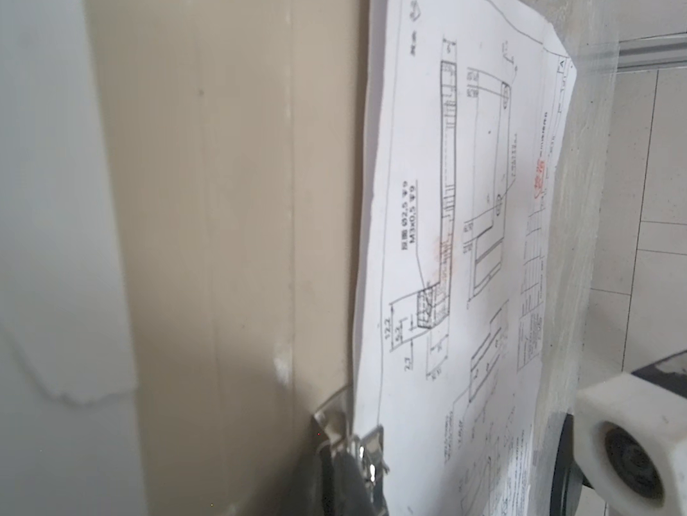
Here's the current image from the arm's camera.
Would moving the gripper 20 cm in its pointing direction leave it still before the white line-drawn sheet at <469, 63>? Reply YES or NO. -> NO
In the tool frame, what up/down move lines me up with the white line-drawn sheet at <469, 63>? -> 7.0 cm up
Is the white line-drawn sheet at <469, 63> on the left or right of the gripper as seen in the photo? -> right
